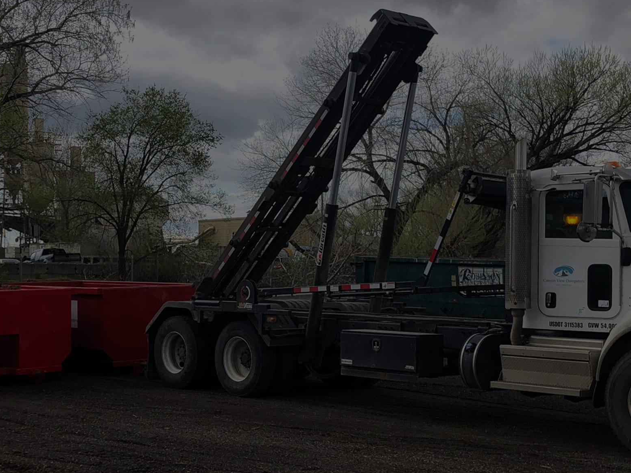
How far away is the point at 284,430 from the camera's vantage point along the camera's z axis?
29.7ft

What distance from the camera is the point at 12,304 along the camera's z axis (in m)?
11.9

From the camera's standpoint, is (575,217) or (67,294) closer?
(575,217)

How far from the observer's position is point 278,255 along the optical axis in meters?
12.5

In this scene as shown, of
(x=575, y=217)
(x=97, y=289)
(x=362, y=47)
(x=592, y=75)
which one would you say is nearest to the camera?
(x=575, y=217)

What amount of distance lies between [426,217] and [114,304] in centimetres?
1307

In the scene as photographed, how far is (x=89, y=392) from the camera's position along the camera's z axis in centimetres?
1145

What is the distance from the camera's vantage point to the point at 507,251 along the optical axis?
902 cm

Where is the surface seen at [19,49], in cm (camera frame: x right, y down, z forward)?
(-873, -551, 2554)

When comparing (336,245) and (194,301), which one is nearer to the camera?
(194,301)

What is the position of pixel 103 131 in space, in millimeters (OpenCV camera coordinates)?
(-7144, -3542, 29322)

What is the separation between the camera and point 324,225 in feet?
34.6

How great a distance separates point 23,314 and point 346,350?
4790mm

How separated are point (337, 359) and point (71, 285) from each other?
629cm

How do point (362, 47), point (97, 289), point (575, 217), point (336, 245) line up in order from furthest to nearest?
point (336, 245) > point (97, 289) > point (362, 47) > point (575, 217)

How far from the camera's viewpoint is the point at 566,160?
31.0m

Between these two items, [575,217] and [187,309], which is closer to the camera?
[575,217]

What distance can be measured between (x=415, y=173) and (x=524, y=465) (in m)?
23.2

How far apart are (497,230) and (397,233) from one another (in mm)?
3177

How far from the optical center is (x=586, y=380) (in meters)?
8.18

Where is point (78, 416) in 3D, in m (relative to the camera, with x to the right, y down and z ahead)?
(-2.65, 2.01, 9.64)

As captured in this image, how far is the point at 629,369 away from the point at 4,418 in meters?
6.41

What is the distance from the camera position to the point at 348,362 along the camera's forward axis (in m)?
10.2
